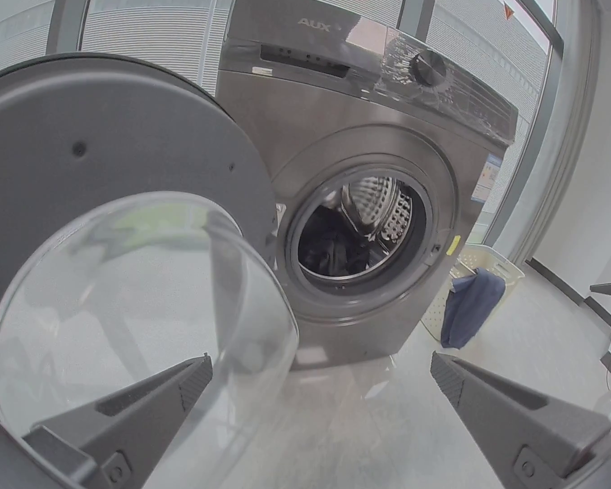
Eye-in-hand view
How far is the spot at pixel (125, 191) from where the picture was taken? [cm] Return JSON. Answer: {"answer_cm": 11}
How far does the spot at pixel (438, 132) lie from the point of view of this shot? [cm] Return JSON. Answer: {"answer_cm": 34}
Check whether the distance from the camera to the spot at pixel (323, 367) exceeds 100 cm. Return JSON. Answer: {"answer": false}
